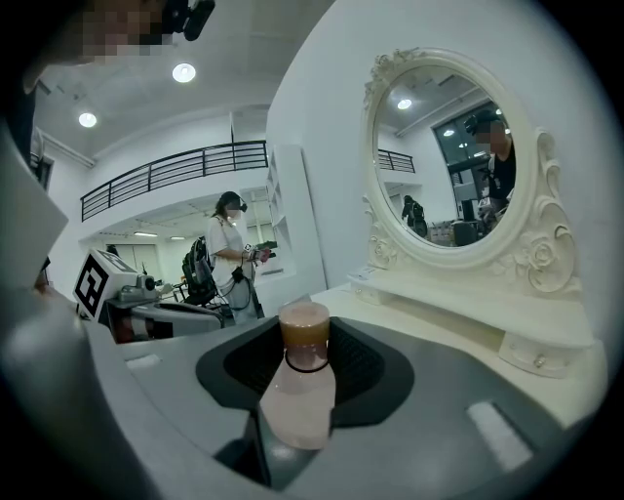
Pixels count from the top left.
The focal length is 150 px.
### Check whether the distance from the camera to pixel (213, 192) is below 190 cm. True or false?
False.

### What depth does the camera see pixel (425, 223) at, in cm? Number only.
40.0

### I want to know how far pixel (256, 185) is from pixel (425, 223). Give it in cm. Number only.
327.4

